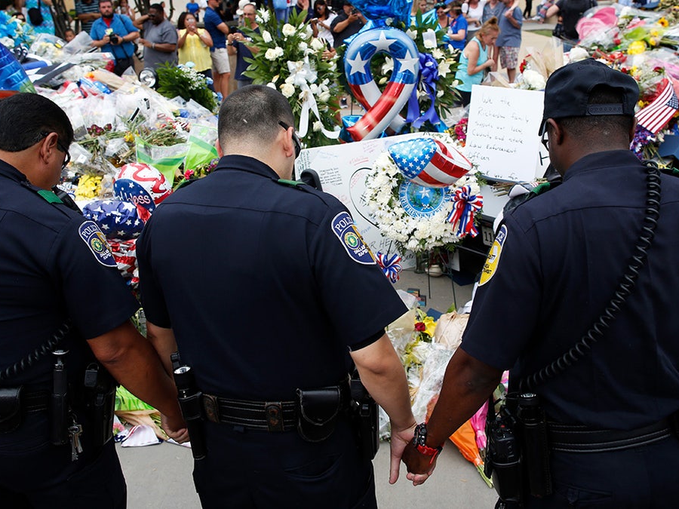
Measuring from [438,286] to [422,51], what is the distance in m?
1.94

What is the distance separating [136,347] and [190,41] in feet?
28.7

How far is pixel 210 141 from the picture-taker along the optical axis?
216 inches

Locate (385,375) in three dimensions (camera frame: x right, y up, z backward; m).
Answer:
(0.15, -0.39, -2.01)

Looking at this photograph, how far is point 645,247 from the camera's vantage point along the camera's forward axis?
164 cm

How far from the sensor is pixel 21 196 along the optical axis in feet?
7.13

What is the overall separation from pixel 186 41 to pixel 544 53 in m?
5.90

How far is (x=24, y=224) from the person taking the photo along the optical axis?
211 centimetres

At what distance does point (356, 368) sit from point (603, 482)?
0.83 m

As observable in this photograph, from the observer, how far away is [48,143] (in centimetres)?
236

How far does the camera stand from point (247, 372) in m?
2.00

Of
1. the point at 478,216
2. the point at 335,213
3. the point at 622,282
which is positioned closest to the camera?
the point at 622,282

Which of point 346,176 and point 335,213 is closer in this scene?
point 335,213

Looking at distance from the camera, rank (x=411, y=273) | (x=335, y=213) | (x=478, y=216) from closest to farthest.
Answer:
(x=335, y=213), (x=478, y=216), (x=411, y=273)

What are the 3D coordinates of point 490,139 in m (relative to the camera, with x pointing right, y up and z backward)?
(1.26, 0.96, -5.13)

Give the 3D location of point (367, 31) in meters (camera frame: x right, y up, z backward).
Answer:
(0.22, 1.72, -4.82)

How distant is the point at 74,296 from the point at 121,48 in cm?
964

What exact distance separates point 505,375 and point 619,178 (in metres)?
1.98

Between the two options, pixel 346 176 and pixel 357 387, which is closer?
pixel 357 387

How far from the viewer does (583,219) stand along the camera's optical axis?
66.5 inches

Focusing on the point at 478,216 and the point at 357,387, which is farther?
the point at 478,216

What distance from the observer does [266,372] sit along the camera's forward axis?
2.00 metres

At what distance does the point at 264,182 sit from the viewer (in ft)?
6.67
